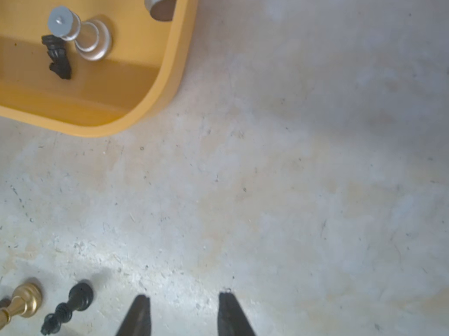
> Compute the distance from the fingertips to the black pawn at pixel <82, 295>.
16.8 centimetres
